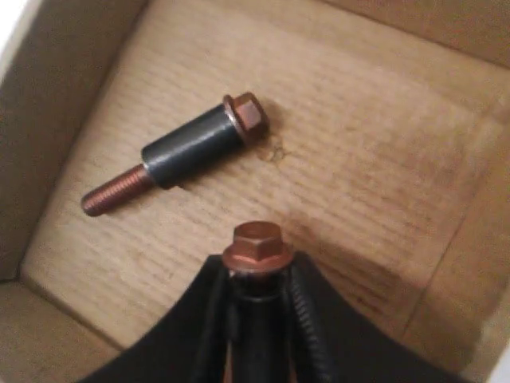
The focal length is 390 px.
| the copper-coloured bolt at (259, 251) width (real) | 1.8 centimeters |
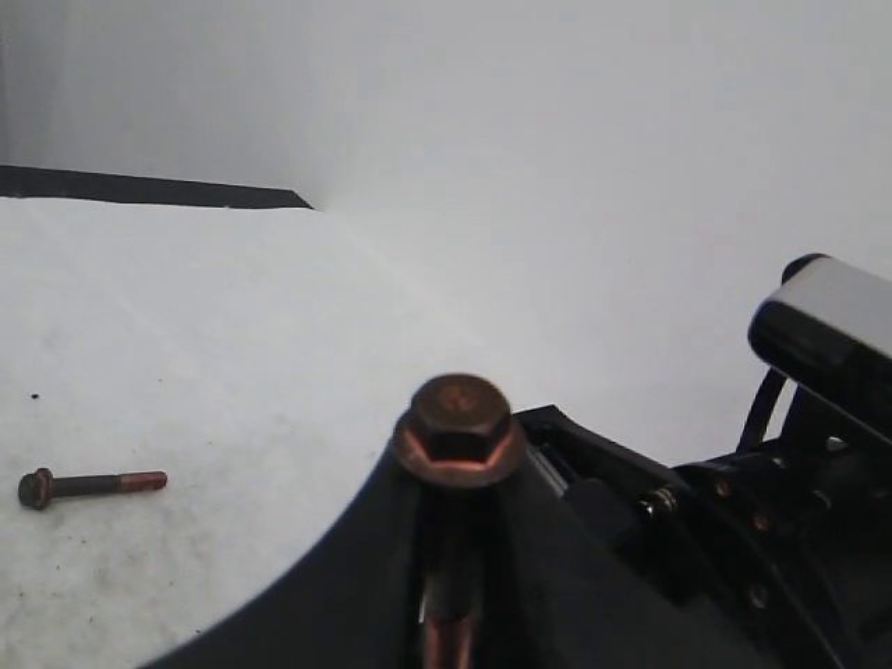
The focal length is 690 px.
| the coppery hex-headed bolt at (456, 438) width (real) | 1.8 centimeters |
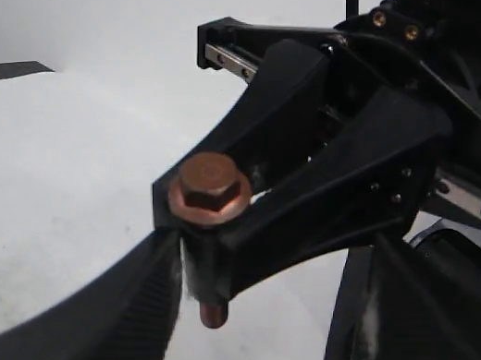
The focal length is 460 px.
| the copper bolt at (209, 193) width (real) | 2.0 centimeters |
